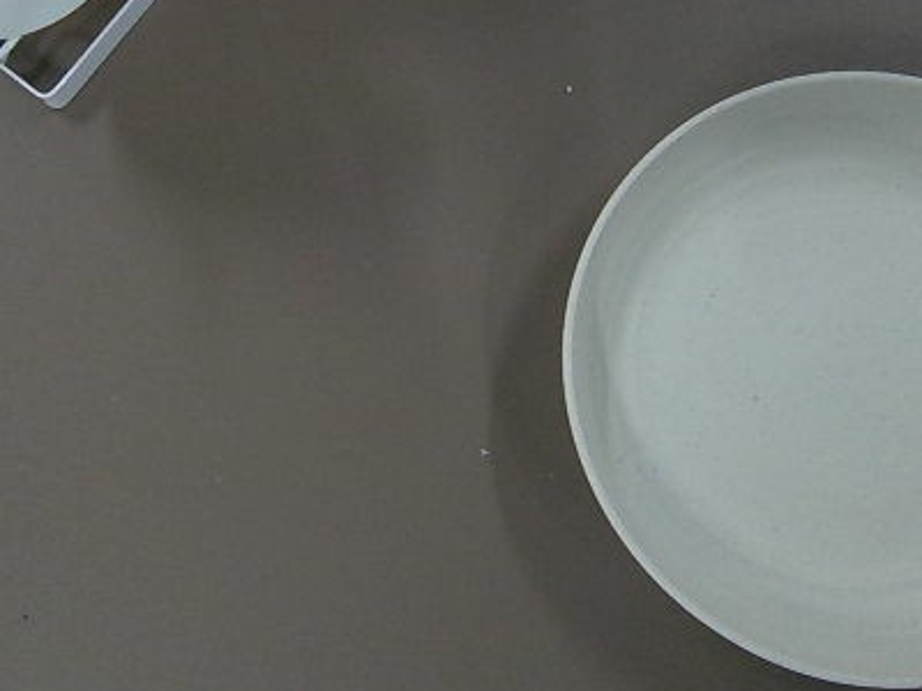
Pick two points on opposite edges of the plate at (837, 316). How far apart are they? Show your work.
Real span ≈ 19.7 cm
Opposite edges: (834, 74), (834, 680)
Span in the image = 680 − 74 = 606 px
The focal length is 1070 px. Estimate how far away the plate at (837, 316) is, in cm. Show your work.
Depth = focal length × real span ÷ span in the image = 1070 × 19.7 ÷ 606 = 34.8 cm
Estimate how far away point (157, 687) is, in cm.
36.4
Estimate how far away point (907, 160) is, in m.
0.37
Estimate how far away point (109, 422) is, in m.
0.38
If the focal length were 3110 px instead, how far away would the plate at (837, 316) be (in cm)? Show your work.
Depth = focal length × real span ÷ span in the image = 3110 × 19.7 ÷ 606 = 101.1 cm
